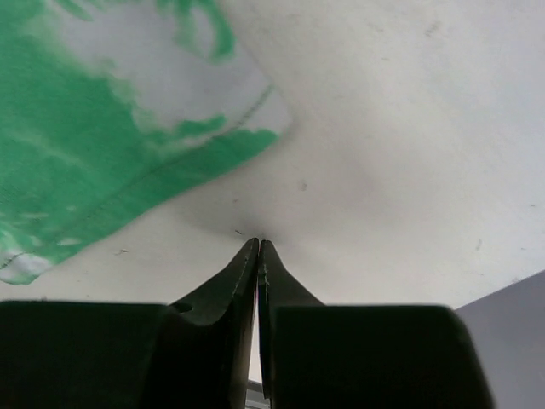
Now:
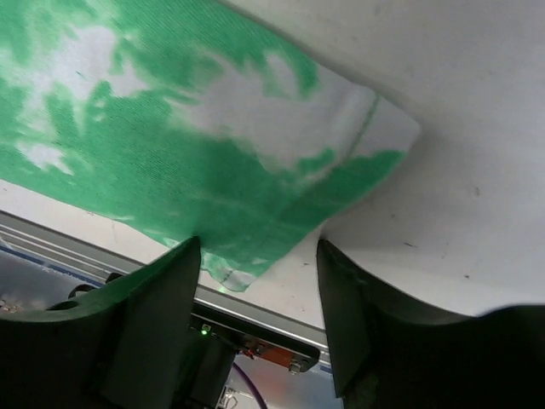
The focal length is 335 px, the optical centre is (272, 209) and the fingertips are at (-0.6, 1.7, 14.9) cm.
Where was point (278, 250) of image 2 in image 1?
[104, 228]
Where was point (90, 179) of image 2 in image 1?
out of view
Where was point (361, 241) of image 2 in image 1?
[200, 223]
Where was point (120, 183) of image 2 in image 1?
out of view
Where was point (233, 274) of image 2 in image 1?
[18, 260]
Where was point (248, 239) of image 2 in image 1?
[70, 208]
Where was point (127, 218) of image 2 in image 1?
out of view
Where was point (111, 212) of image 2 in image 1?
out of view
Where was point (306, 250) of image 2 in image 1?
[131, 234]
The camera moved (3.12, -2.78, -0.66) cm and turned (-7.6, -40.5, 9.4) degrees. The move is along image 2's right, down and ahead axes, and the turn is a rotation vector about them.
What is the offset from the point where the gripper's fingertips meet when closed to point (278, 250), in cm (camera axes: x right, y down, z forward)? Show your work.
In image 1: (104, 228)
Lens distortion: small
Without the rotation = (104, 228) rotated by (7.6, 40.5, -9.4) degrees = (355, 188)
Parallax in x = 355 - 278 = 77 px
Pixels from centre = 355 - 272 = 83 px
Depth = (focal length × move right - pixels from centre × move ahead) / parallax = (335 × 3.12 - 83 × (-0.66)) / 77 = (1045.2 - (-54.78)) / 77 = 1099.98 / 77 = 14.3 cm
Right of the camera = (x - centre x) × depth / focal length = (278 - 272) × 14.3 / 335 = 0.3 cm
Down from the camera = (y - centre y) × depth / focal length = (250 - 209) × 14.3 / 335 = 1.8 cm
From the fingertips = (right, down, depth) - fingertips = (0.3, 1.8, 14.3) - (-0.6, 1.7, 14.9) = (0.9, 0.1, -0.6) cm
Between the fingers? yes
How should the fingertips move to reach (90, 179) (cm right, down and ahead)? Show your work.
In image 1: out of view, so can't triangulate
Depth by eye ≈ 13.1 cm
Right of the camera = (x - centre x) × depth / focal length = (90 - 272) × 13.1 / 335 = -7.1 cm
Down from the camera = (y - centre y) × depth / focal length = (179 - 209) × 13.1 / 335 = -1.2 cm
From the fingertips = (right, down, depth) - fingertips = (-7.1, -1.2, 13.1) - (-0.6, 1.7, 14.9) = (-6.5, -2.9, -1.8) cm
Between the fingers? no
